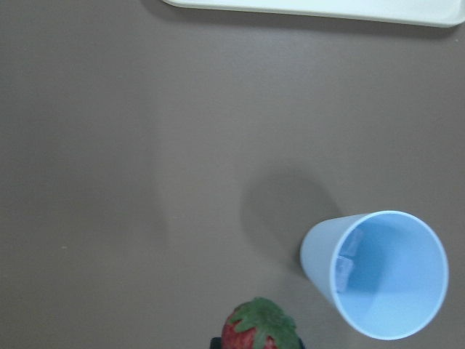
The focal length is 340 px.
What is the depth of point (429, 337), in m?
0.296
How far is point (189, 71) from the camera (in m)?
0.279
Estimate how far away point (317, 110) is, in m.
0.293
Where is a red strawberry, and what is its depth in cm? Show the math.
Position in the image: (257, 325)
Endpoints: (225, 323), (293, 323)
Apparent span = 293 - 225 = 68 px
Physical span ≈ 2.8 cm
Distance from the camera = focal length × physical span / apparent span = 340 × 2.8 / 68 = 14.0 cm
